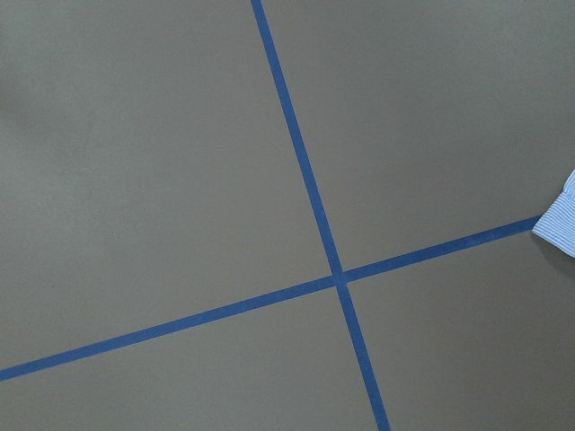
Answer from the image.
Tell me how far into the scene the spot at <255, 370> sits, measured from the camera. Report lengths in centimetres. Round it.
About 37 cm.
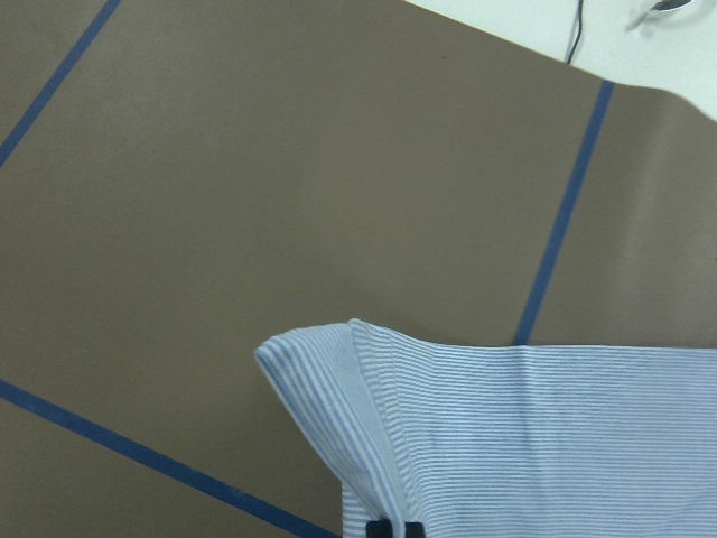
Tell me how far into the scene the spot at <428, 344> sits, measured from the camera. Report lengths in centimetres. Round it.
About 36 cm.
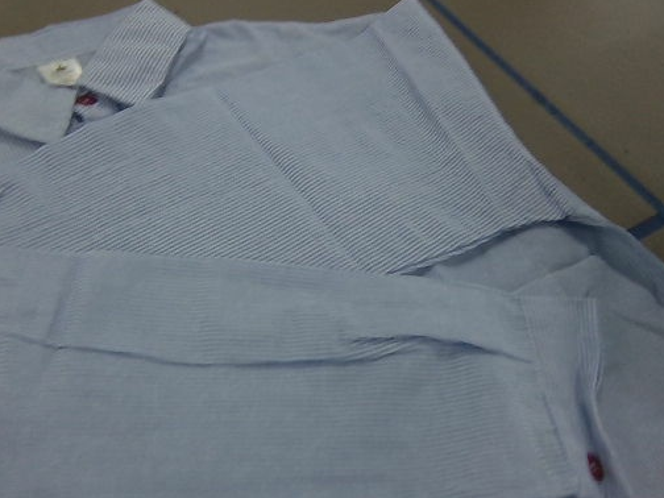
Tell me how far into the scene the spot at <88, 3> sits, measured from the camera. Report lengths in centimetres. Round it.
About 44 cm.
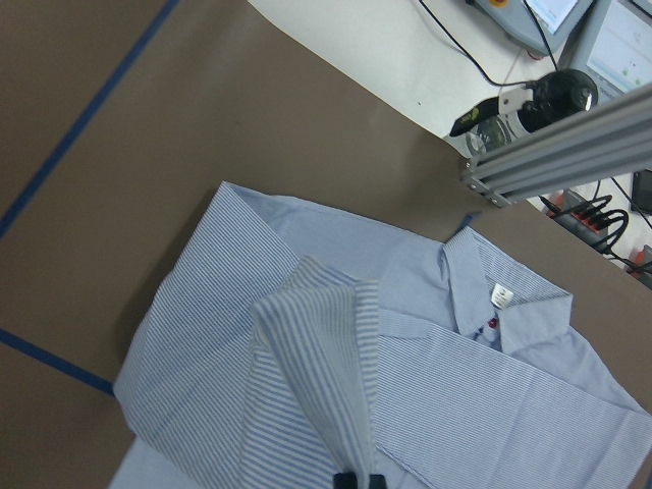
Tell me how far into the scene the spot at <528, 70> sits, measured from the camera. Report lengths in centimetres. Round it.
About 73 cm.
